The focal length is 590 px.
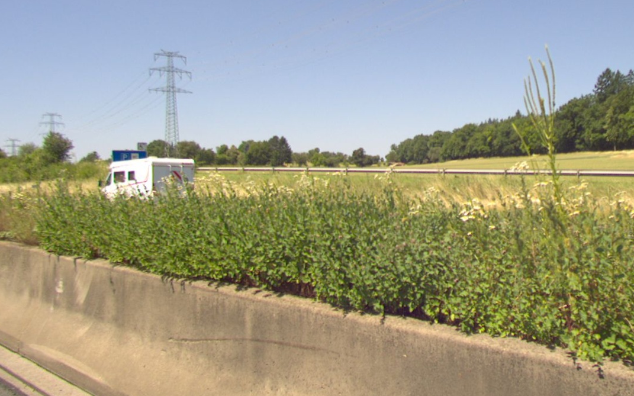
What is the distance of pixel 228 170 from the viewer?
4943cm

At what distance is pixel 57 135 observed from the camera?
73.9 metres

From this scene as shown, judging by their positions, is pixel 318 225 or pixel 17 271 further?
pixel 17 271

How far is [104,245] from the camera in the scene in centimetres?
505

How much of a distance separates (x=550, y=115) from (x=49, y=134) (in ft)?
255

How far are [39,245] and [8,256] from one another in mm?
554

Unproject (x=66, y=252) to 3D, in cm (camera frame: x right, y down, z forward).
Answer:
(-211, 44, 549)

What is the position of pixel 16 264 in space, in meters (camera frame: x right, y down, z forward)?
(-2.84, 0.60, 6.23)

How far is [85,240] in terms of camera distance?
4692 mm

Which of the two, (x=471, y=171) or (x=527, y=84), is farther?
(x=471, y=171)

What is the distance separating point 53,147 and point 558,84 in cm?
7617

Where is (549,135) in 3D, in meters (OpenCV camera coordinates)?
(1.20, -0.31, 2.90)

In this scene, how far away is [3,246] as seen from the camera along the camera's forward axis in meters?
6.68

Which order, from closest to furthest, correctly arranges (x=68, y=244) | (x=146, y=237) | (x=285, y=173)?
(x=146, y=237) < (x=68, y=244) < (x=285, y=173)

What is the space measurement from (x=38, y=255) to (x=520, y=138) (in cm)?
444

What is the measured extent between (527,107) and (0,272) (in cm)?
572

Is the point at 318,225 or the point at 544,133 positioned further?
the point at 318,225

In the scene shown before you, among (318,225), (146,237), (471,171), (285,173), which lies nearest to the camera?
(318,225)

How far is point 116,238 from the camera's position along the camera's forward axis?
4804 mm

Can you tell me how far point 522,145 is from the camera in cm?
358

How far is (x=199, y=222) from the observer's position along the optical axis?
4.16 meters

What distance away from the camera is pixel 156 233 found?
14.1ft

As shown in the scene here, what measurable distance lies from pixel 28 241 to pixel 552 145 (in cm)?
548
